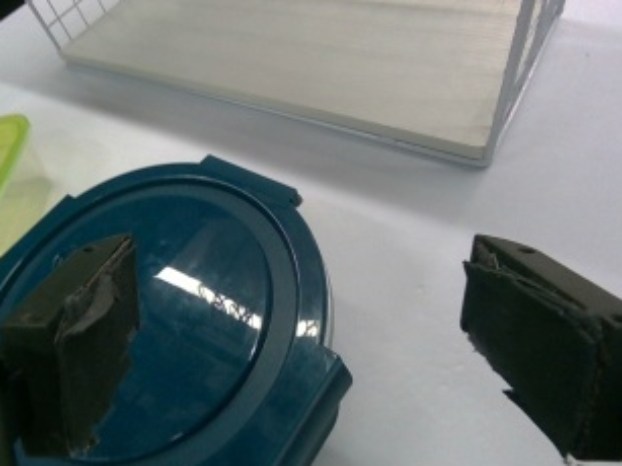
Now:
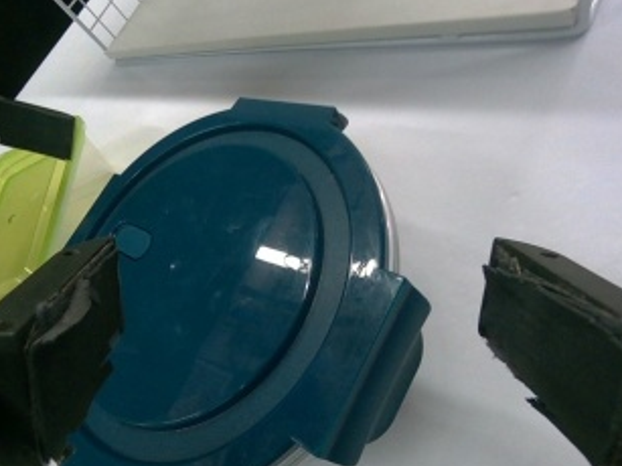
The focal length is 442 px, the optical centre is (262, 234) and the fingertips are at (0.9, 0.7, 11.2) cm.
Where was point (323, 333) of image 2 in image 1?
[264, 391]
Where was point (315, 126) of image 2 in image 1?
[276, 201]
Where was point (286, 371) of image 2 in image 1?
[226, 423]
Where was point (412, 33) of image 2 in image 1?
[356, 126]
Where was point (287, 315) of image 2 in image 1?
[232, 370]
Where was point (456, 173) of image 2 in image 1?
[376, 258]
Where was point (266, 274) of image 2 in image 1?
[217, 328]
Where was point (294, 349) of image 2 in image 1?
[235, 403]
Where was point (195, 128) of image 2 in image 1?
[161, 171]
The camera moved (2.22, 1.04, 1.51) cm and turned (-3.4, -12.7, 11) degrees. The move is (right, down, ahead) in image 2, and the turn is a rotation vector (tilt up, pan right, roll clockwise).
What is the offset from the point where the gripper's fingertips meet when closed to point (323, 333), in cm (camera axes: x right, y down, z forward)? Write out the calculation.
Match in image 1: (264, 391)
Lens distortion: small
Corrected for the turn = (264, 391) rotated by (3.4, 12.7, -11) degrees = (390, 354)
Disparity in x = 390 - 323 = 67 px
Pixels from centre = 390 - 262 = 128 px
Depth = (focal length * move right - pixels from centre * move ahead) / disparity = (442 * 2.22 - 128 * 1.51) / 67 = (981.24 - 193.28) / 67 = 787.96 / 67 = 11.8 cm
Right of the camera = (x - centre x) * depth / focal length = (323 - 262) * 11.8 / 442 = 1.6 cm
Down from the camera = (y - centre y) * depth / focal length = (333 - 234) * 11.8 / 442 = 2.6 cm
Offset = (right, down, depth) - fingertips = (1.6, 2.6, 11.8) - (0.9, 0.7, 11.2) = (0.7, 1.9, 0.6) cm
Between the fingers? no
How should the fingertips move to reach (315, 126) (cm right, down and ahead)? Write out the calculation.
Match in image 1: (276, 201)
Lens distortion: small
Corrected for the turn = (276, 201) rotated by (3.4, 12.7, -11) degrees = (367, 161)
Disparity in x = 367 - 315 = 52 px
Pixels from centre = 367 - 262 = 105 px
Depth = (focal length * move right - pixels from centre * move ahead) / disparity = (442 * 2.22 - 105 * 1.51) / 52 = (981.24 - 158.55) / 52 = 822.69 / 52 = 15.8 cm
Right of the camera = (x - centre x) * depth / focal length = (315 - 262) * 15.8 / 442 = 1.9 cm
Down from the camera = (y - centre y) * depth / focal length = (126 - 234) * 15.8 / 442 = -3.9 cm
Offset = (right, down, depth) - fingertips = (1.9, -3.9, 15.8) - (0.9, 0.7, 11.2) = (1.0, -4.6, 4.6) cm
Between the fingers? no
